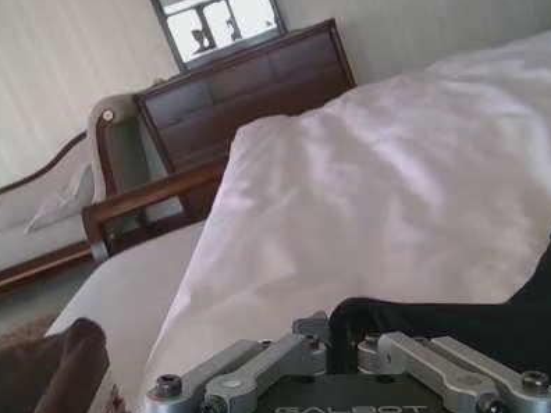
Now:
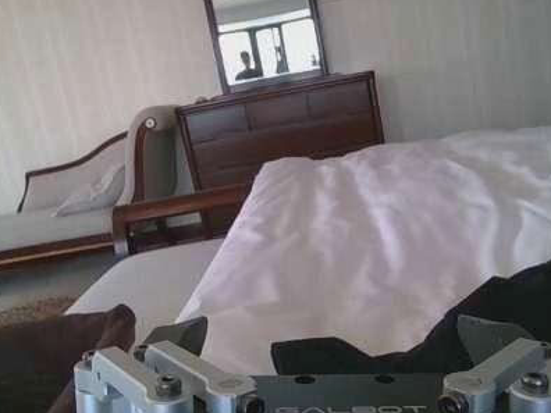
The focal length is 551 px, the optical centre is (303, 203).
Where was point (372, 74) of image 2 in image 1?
[332, 22]
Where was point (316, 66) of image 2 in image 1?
[272, 26]
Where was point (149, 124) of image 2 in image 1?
[107, 116]
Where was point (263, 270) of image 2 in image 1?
[265, 237]
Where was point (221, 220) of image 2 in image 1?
[204, 202]
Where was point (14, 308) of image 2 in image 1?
[3, 336]
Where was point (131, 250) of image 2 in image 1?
[111, 252]
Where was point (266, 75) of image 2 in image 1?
[221, 46]
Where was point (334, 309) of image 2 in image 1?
[374, 269]
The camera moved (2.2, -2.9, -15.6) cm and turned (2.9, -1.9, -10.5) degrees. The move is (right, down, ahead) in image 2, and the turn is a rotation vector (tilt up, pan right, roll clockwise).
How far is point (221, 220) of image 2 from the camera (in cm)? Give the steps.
Match in image 1: (204, 202)
Lens distortion: small
With the camera's turn undone = (204, 202) rotated by (-2.9, 1.9, 10.5) degrees = (222, 213)
Disparity in y = 213 - 220 = -7 px, too small to triangulate
Estimated depth: about 311.6 cm
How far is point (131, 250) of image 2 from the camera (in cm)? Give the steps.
Match in image 1: (111, 252)
Lens distortion: small
With the camera's turn undone = (111, 252) rotated by (-2.9, 1.9, 10.5) degrees = (122, 245)
Disparity in x = 122 - 131 = -9 px, too small to triangulate
Estimated depth: about 170.1 cm
